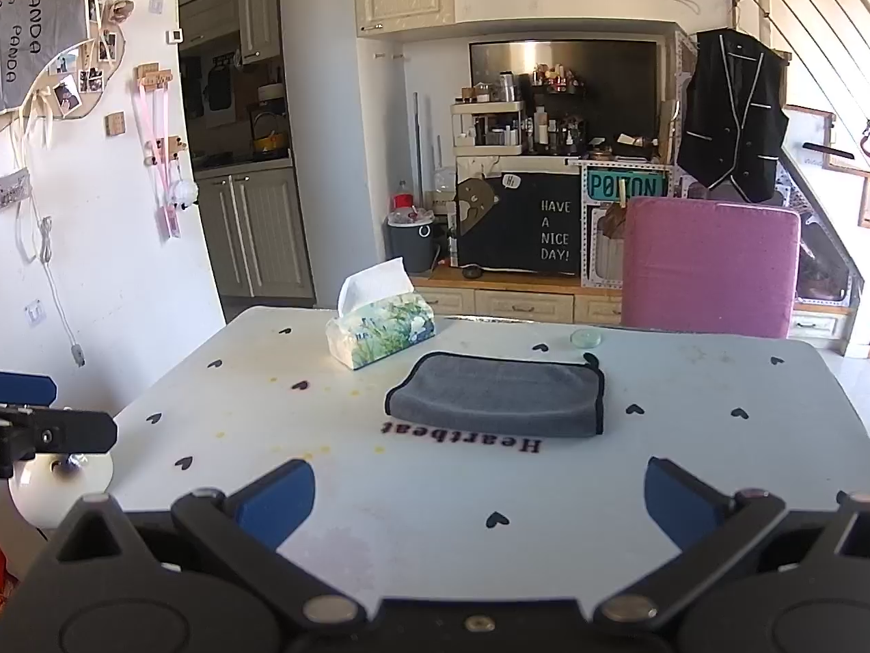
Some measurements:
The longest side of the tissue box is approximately 0.189 m.
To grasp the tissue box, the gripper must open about 0.093 m.
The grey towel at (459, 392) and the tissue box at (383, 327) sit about 0.187 m from each other.
